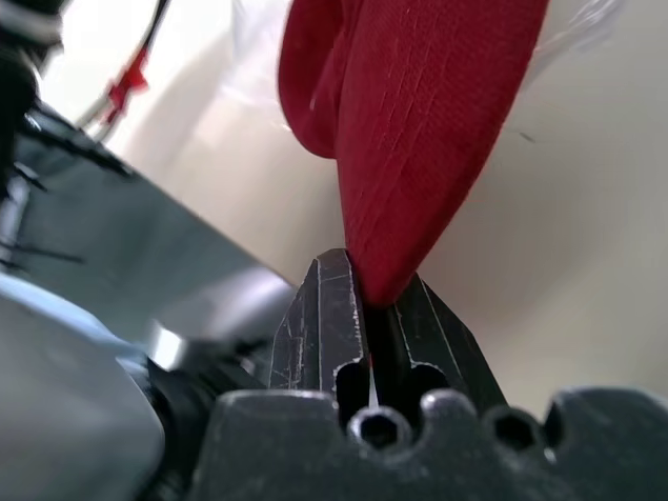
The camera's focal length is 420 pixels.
### What distance is pixel (244, 197) from the camera at? Reply in plain English.
Approximately 25.7 cm.

### What distance is pixel (399, 275) from the camera at? Reply in plain English.
Approximately 6.9 cm.

### What distance is pixel (447, 73) from the camera at? Reply in plain English.
Approximately 6.1 cm.

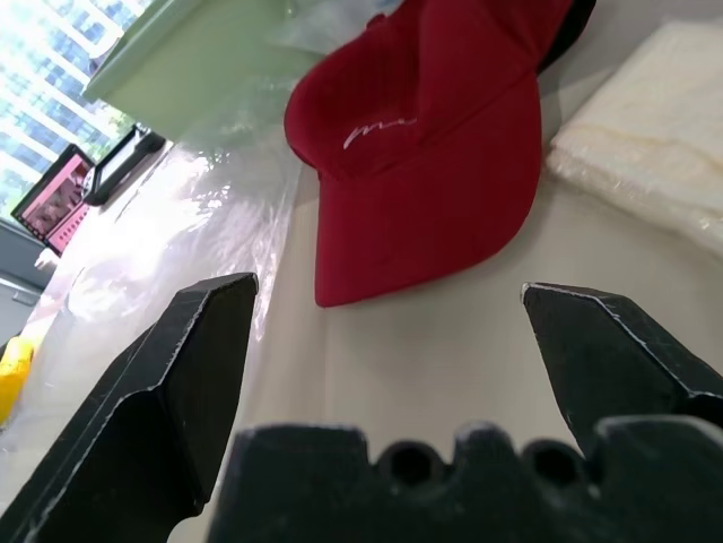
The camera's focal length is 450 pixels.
### What distance is pixel (659, 92) from the camera at? Reply in plain English.
Approximately 16.0 cm.

### What distance is pixel (623, 372) from the camera at? Reply in plain English.
Approximately 6.8 cm.

### What distance is pixel (123, 78) from the camera at? Reply in plain English.
Approximately 37.1 cm.

